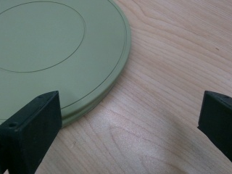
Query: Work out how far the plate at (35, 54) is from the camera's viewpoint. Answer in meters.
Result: 0.108 meters
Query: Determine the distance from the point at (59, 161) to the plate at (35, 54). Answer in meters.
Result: 0.073 meters
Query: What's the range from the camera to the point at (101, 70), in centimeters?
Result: 11.0 centimeters
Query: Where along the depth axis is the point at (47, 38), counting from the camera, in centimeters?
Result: 11.8 centimeters
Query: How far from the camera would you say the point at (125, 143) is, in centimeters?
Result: 10.8 centimeters
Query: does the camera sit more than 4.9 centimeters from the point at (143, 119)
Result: yes
